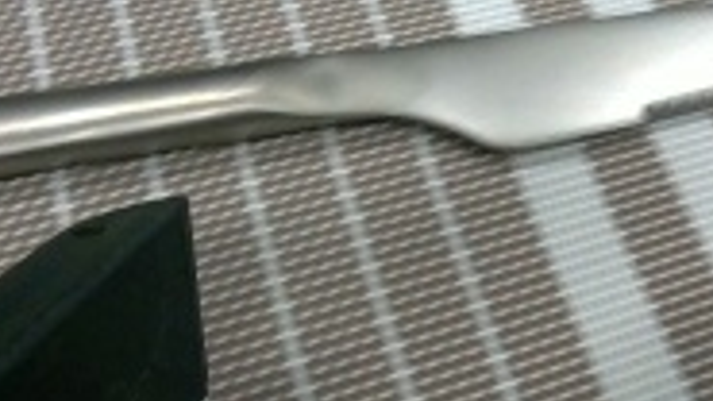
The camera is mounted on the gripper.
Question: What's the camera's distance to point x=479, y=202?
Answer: Maybe 12.2 centimetres.

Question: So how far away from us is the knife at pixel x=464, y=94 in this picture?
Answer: It's 12.6 centimetres away.

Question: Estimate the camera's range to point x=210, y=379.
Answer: It's roughly 11.3 centimetres from the lens.

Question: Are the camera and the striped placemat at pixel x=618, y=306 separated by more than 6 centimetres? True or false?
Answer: true

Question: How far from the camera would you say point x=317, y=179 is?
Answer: Its depth is about 12.6 centimetres.

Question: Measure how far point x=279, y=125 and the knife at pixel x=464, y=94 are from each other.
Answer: Estimated: 2.8 centimetres.

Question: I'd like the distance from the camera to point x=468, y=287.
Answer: Roughly 11.7 centimetres from the viewpoint.

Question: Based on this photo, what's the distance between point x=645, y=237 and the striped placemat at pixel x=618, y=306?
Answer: I get 1.2 centimetres.

